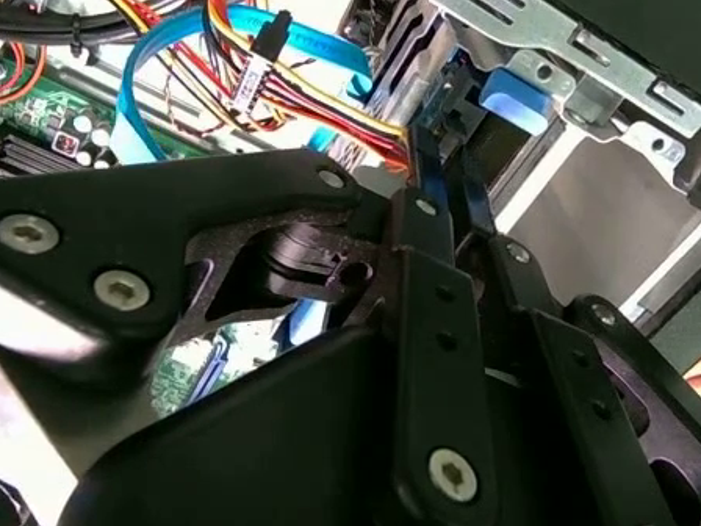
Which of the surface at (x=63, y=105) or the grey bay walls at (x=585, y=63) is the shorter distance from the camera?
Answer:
grey bay walls at (x=585, y=63)
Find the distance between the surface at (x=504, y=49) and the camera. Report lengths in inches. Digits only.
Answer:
5.4
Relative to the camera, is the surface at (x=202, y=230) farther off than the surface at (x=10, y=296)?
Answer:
Yes.
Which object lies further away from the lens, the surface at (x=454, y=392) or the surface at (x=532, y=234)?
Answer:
surface at (x=532, y=234)
